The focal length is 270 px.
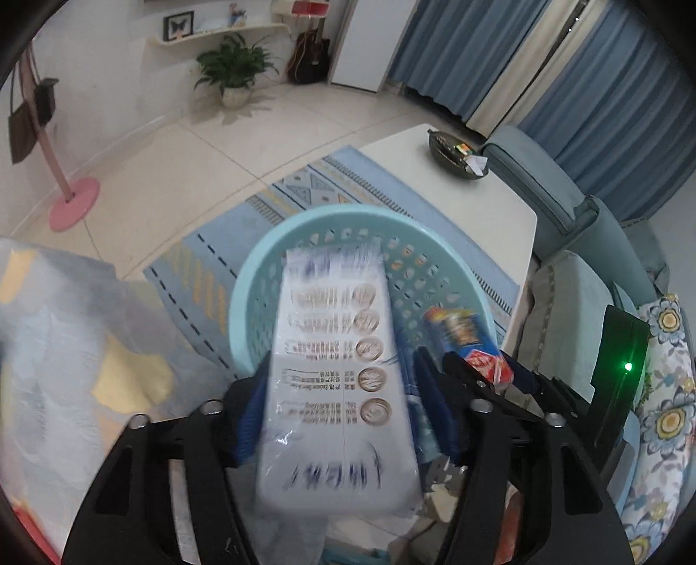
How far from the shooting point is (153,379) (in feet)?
0.33

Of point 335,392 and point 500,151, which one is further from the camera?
point 500,151

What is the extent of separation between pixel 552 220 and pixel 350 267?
1.61m

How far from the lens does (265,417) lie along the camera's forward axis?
0.08 metres

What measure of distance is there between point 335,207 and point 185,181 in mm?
1116

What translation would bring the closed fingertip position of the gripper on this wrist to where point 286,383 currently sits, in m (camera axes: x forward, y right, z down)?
(-0.040, -0.022, -0.001)

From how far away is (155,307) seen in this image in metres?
0.15

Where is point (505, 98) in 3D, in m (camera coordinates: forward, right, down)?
(1.536, 1.322, -1.603)

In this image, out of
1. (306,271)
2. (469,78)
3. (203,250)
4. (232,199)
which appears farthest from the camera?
(469,78)

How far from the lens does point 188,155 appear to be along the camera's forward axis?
3.533 ft

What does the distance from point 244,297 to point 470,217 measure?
2.517 ft

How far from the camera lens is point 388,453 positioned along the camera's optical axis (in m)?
0.07

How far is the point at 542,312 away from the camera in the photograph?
3.389 feet

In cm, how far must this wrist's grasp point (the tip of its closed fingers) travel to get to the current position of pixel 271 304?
14.3

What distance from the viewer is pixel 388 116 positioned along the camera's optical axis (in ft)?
5.90

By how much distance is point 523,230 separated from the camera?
0.85 m

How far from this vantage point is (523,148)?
4.352 feet

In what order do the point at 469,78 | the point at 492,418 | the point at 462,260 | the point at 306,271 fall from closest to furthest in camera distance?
the point at 492,418
the point at 306,271
the point at 462,260
the point at 469,78

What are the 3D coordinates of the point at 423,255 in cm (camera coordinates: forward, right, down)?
(31.8, 9.1, -4.1)

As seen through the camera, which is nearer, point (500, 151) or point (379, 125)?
point (500, 151)

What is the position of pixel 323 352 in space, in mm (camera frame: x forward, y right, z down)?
(99, -9, 24)

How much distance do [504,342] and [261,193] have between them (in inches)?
27.60

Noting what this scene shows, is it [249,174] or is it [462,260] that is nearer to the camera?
[462,260]

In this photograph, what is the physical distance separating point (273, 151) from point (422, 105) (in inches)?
71.59

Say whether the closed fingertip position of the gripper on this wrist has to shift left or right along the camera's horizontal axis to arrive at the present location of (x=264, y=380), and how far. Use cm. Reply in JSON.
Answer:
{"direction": "left", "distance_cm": 3.1}

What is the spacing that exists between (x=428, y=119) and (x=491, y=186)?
1577mm

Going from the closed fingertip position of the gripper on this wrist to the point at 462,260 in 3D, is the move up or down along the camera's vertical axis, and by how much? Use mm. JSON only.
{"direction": "up", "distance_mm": 67}
